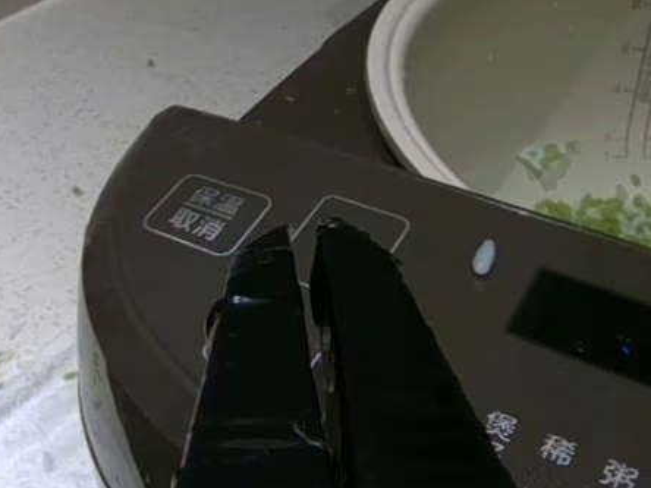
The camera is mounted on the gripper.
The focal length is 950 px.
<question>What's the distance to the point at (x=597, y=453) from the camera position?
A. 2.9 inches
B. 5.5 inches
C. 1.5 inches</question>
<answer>B</answer>
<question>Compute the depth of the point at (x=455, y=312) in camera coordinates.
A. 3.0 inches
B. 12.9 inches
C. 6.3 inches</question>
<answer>C</answer>
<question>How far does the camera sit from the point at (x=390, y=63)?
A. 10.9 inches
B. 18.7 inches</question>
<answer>A</answer>
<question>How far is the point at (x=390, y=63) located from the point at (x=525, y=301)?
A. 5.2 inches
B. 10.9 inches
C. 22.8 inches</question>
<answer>A</answer>
